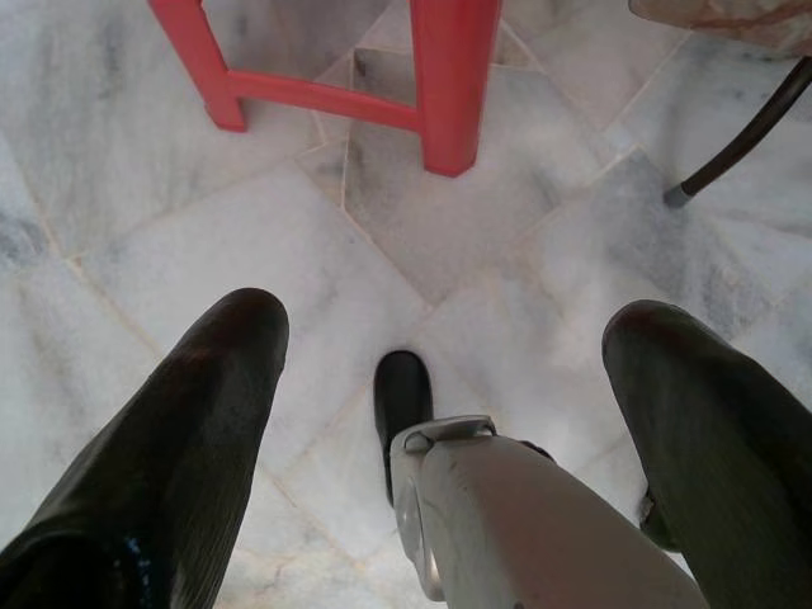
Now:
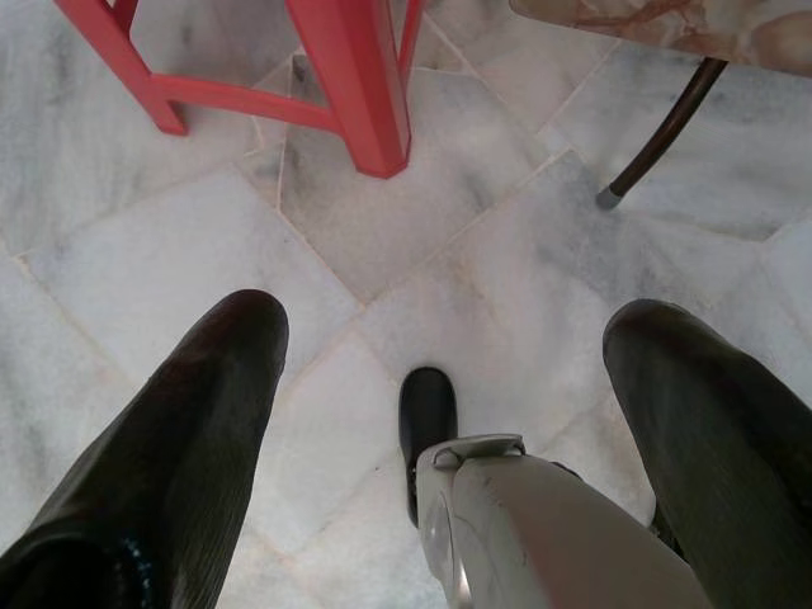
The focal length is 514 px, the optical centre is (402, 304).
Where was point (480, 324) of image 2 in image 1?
[549, 324]
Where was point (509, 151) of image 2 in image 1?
[576, 149]
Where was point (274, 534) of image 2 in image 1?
[345, 540]
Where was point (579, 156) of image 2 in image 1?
[646, 154]
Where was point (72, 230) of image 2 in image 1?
[127, 230]
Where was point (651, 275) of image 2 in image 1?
[718, 274]
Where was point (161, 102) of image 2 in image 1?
[231, 98]
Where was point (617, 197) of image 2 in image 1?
[687, 196]
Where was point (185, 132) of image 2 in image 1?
[245, 129]
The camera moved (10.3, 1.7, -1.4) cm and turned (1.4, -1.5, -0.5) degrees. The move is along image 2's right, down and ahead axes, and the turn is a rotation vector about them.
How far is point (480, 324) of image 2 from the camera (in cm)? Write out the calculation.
Match in image 1: (549, 324)
Lens distortion: small
Without the rotation = (549, 324) rotated by (-1.4, 1.5, 0.5) degrees = (564, 338)
Disparity in x = 564 - 480 = 84 px
Pixels from centre = 564 - 402 = 162 px
Depth = (focal length · move right - pixels from centre · move ahead) / disparity = (514 · 10.3 - 162 · (-1.4)) / 84 = (5294.2 - (-226.8)) / 84 = 5521 / 84 = 65.7 cm
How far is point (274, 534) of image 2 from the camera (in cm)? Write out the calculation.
Match in image 1: (345, 540)
Lens distortion: small
Without the rotation = (345, 540) rotated by (-1.4, 1.5, 0.5) degrees = (356, 554)
Disparity in x = 356 - 274 = 82 px
Pixels from centre = 356 - 402 = -46 px
Depth = (focal length · move right - pixels from centre · move ahead) / disparity = (514 · 10.3 - (-46) · (-1.4)) / 82 = (5294.2 - 64.4) / 82 = 5229.8 / 82 = 63.8 cm
